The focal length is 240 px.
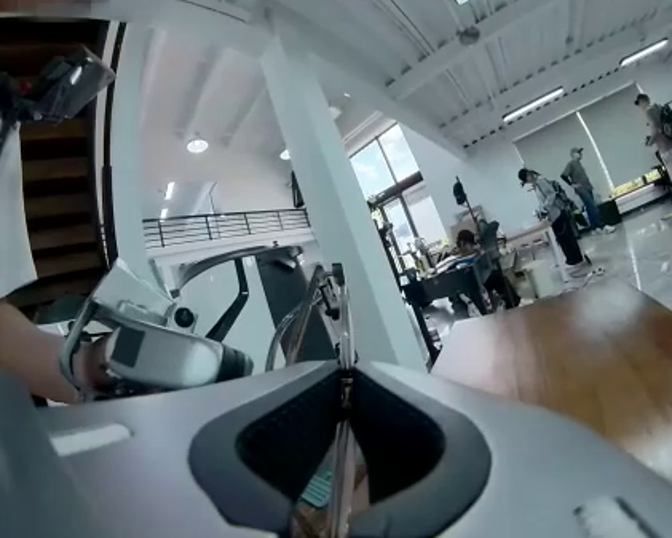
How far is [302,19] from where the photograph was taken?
125.9 cm

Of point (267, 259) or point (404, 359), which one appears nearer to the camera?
point (404, 359)

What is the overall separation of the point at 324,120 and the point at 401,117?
6.609 feet

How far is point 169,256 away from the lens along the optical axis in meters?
5.183

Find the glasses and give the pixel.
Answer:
(345, 318)

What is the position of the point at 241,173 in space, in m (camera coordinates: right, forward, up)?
(-2.897, 6.741, 2.863)

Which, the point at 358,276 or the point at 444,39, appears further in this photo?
the point at 444,39

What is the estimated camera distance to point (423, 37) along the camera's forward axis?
1621 mm

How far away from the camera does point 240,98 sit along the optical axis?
13.151 ft

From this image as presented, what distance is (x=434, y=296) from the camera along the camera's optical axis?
56.77 inches

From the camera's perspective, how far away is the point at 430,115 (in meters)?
3.154

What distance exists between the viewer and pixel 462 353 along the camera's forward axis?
24.72 inches

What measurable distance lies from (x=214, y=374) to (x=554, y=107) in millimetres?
6155

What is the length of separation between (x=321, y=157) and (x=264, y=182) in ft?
22.960

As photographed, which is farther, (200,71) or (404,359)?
(200,71)

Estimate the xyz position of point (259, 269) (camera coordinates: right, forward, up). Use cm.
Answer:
(-39.7, 122.8, -0.4)

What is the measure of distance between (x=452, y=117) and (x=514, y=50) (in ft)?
5.068

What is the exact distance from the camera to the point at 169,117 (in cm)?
373.9
